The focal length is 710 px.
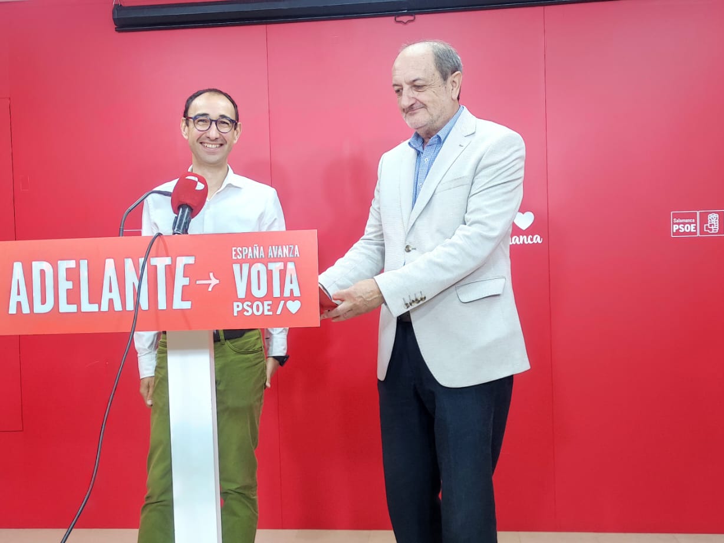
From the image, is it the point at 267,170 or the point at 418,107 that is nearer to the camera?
the point at 418,107

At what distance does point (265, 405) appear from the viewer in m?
2.99

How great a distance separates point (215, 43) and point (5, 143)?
39.7 inches

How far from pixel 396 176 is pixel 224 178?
2.36ft

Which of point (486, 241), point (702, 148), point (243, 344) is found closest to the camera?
point (486, 241)

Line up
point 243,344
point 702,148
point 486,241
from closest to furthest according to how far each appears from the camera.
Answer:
point 486,241
point 243,344
point 702,148

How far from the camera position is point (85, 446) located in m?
3.03

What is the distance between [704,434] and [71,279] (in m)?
2.63

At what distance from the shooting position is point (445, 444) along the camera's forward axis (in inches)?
68.6

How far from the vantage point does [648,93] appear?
2.84 m

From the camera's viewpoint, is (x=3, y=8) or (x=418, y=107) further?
(x=3, y=8)

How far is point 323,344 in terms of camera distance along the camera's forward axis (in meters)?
2.96

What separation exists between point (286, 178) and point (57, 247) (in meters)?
1.84

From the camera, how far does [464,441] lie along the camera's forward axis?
1.72m

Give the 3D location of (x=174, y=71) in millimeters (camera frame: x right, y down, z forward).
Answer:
(-792, -842, 2949)

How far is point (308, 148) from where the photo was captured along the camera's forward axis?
9.62ft

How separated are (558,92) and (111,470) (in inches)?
96.5

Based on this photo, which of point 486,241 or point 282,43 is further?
point 282,43

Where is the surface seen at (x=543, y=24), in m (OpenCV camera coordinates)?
(0.72, -0.99, 2.85)

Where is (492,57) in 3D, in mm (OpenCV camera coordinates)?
(525, -863, 2866)

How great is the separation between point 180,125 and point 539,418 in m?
1.94

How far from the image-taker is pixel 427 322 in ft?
5.74

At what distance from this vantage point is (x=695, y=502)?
2.91 meters
